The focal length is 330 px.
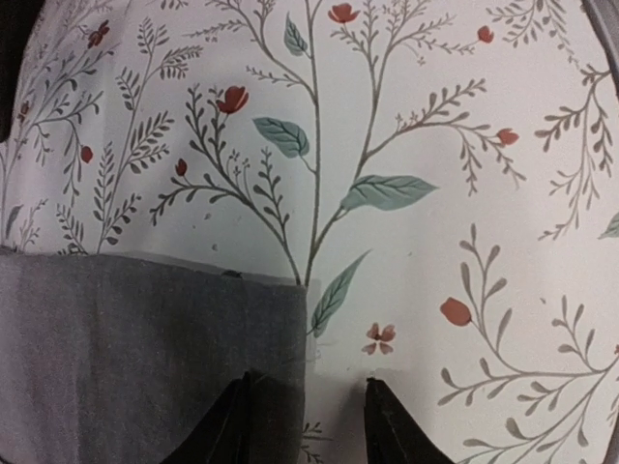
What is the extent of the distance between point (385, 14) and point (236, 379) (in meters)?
0.142

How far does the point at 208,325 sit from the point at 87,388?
0.245ft

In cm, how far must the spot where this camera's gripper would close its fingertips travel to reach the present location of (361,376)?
1.8

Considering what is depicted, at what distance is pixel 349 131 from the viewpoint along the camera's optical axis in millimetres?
107

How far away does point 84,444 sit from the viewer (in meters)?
0.109

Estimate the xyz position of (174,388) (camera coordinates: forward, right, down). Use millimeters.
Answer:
(105, -49, 59)

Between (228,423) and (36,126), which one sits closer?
(228,423)

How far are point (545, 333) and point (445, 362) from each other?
1.45 inches

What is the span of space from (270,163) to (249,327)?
0.055 metres

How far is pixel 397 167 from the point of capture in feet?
0.335

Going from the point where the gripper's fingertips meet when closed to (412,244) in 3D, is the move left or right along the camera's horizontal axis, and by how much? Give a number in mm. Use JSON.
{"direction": "right", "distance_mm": 32}

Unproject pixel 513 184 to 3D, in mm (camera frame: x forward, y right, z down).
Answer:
(93, 68, -14)

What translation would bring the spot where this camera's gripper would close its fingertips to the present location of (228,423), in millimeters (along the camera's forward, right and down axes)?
(-24, -19, -4)

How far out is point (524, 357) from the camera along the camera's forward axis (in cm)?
8.6

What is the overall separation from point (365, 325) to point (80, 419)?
138mm

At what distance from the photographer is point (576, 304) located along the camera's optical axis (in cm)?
8.4

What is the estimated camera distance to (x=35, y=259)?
13.2 centimetres

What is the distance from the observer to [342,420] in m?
0.096

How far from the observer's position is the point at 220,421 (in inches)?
2.67

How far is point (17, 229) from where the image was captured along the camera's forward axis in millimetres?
141

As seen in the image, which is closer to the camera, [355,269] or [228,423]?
[228,423]

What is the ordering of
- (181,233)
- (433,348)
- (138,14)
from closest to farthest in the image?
(433,348), (181,233), (138,14)

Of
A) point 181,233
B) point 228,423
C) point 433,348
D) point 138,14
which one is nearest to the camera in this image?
point 228,423

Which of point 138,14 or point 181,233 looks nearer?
point 181,233

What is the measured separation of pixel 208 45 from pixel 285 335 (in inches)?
4.75

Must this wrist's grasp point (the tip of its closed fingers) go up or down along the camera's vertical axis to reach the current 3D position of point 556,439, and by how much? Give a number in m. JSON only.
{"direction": "down", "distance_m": 0.025}

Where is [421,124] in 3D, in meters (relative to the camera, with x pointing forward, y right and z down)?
(0.102, 0.038, -0.034)
